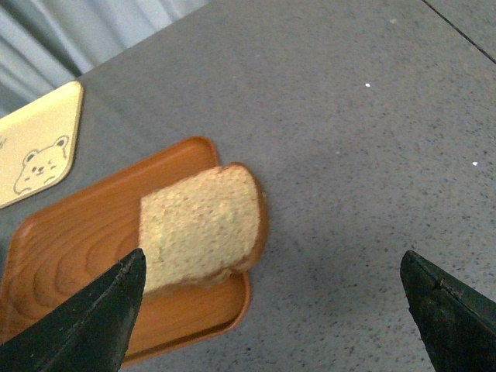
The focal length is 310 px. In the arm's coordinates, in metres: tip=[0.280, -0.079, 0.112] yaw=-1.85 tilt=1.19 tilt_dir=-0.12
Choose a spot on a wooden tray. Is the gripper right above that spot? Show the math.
Wooden tray: at (71, 240)
Where the gripper would land: (341, 348)
Error right in the picture ≈ -0.304 m
Error up in the picture ≈ 0.130 m
Picture right, in the arm's axes = (cos(yaw), sin(yaw)) = (cos(-1.85), sin(-1.85)) = (-0.276, -0.961)
Picture up, in the arm's axes = (-sin(yaw), cos(yaw)) = (0.961, -0.276)
Move = error right × picture right + error up × picture up = -0.304 × (-0.276, -0.961) + 0.130 × (0.961, -0.276) = (0.209, 0.256) m
Goal = tip + move = (0.280, -0.079) + (0.209, 0.256) = (0.489, 0.177) m
Length of the move = √(0.209² + 0.256²) = 0.330 m
Lined up (within 0.02 m)? 0.330 ≥ 0.02, so no
